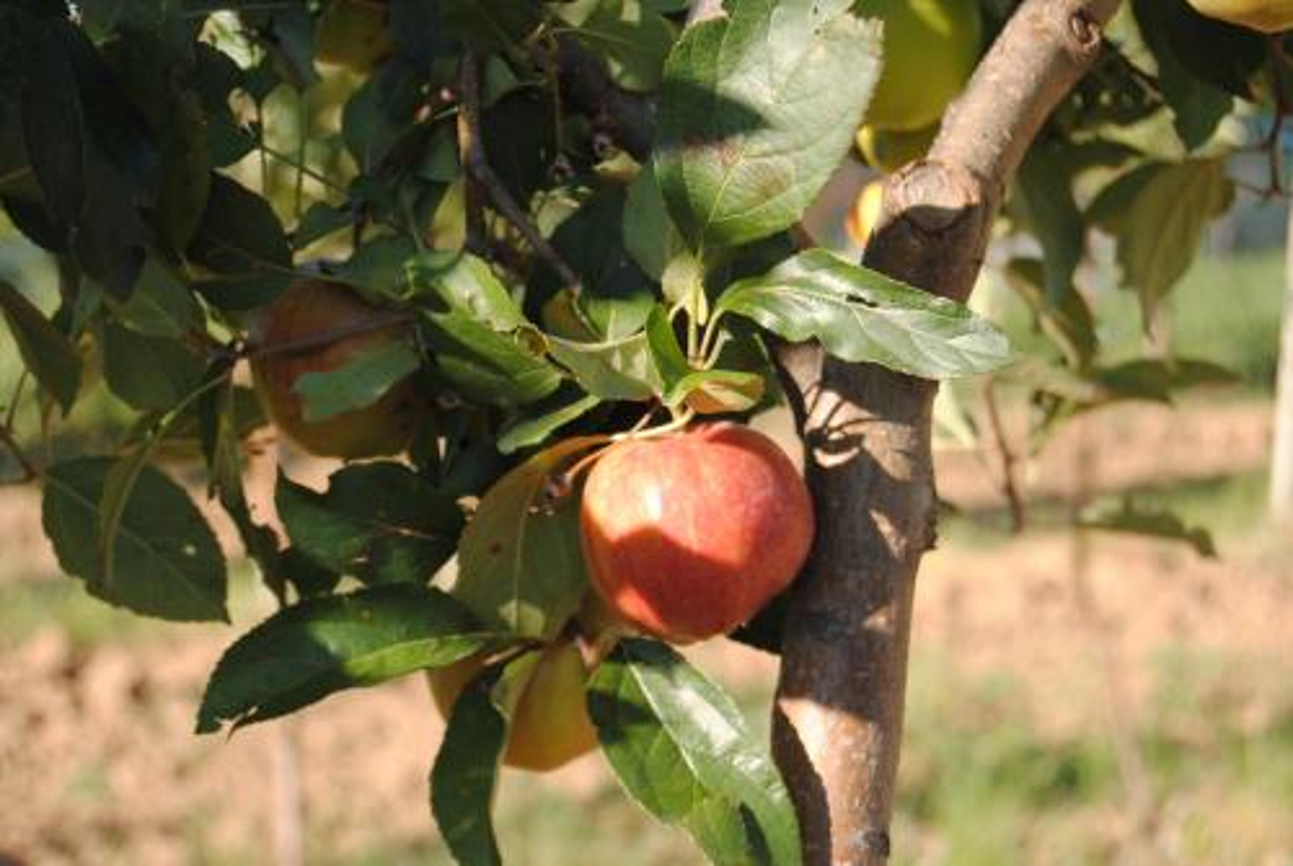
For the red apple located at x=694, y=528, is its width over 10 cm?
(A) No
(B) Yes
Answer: A
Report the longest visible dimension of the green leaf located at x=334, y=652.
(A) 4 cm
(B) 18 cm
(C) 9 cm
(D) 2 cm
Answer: C
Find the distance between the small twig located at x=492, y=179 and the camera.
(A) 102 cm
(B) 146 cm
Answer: A
